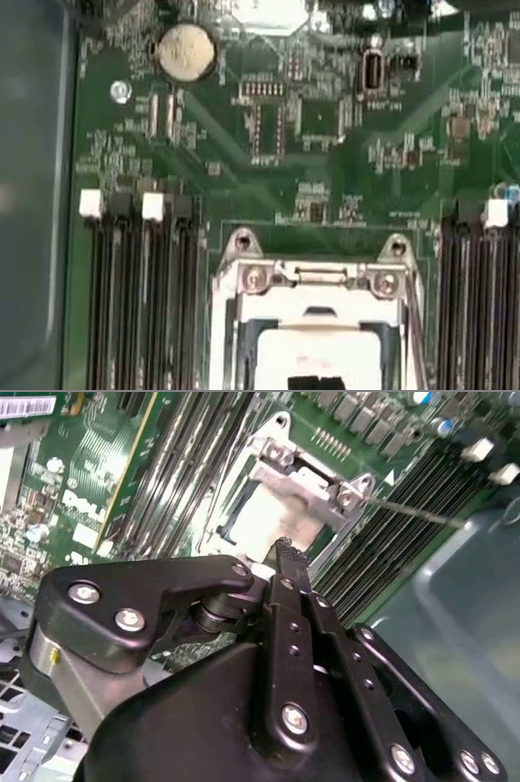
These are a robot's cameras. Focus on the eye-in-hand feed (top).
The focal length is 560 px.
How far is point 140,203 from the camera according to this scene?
19.2 centimetres

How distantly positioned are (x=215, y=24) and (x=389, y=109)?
7.0 cm

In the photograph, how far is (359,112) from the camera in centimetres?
19.9

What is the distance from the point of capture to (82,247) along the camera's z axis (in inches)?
7.88

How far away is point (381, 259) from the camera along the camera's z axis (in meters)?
0.199

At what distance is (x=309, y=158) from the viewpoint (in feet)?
0.656

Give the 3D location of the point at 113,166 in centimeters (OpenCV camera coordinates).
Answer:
(-5.2, -1.1, 20.2)

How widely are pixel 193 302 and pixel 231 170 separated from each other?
0.049 meters

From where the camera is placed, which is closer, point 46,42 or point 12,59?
point 12,59

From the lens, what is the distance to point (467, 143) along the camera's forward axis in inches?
7.80

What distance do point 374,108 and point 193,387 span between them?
0.119 m

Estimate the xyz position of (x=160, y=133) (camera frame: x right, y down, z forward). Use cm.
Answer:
(-3.6, -2.2, 20.1)

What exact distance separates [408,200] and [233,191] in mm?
64

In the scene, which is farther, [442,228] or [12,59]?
[442,228]

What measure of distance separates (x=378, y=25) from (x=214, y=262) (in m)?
0.104

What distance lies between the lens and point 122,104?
7.92 inches

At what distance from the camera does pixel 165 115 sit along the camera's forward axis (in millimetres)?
201

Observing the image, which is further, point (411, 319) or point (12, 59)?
point (411, 319)

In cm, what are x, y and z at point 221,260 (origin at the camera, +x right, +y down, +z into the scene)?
(-1.3, 2.3, 20.0)

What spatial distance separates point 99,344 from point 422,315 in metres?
0.115

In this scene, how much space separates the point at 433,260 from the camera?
0.199m
